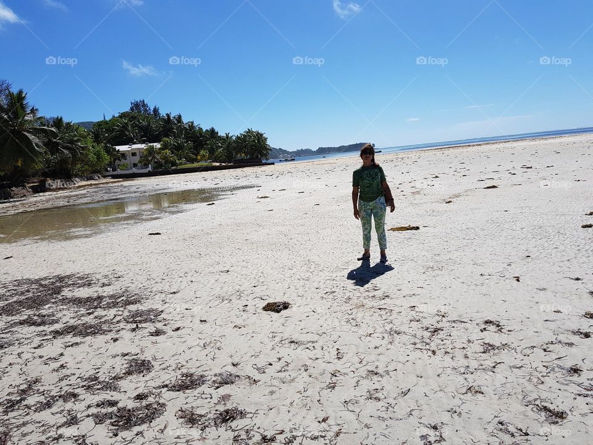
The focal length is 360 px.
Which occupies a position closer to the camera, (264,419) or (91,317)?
(264,419)

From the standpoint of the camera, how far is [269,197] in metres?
17.9

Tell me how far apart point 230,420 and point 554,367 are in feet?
9.13

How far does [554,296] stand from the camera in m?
4.36

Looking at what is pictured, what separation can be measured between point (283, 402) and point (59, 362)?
2.62 m

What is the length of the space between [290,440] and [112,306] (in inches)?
153

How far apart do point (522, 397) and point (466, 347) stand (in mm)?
757

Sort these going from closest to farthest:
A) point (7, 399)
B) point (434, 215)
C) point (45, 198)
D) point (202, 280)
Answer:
1. point (7, 399)
2. point (202, 280)
3. point (434, 215)
4. point (45, 198)

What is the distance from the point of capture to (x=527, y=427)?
2.53 meters

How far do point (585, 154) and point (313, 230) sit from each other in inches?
927

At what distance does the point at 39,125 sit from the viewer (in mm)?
40281

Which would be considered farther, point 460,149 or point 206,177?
point 460,149

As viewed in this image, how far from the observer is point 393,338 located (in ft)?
12.6

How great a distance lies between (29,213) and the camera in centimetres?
2061

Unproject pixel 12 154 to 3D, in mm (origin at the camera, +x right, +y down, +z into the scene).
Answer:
(-24343, -5788, 30703)

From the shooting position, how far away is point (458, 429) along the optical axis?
257 cm

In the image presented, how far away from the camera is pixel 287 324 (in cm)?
437

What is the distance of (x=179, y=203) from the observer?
63.6 ft

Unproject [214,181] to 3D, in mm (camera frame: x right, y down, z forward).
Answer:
(-7963, -3997, 34906)

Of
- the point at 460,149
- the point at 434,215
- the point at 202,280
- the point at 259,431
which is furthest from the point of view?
the point at 460,149

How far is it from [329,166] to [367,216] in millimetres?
38522

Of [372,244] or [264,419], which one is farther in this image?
[372,244]

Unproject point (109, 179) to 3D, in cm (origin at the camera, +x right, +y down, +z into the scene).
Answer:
(-2871, -657, 5494)
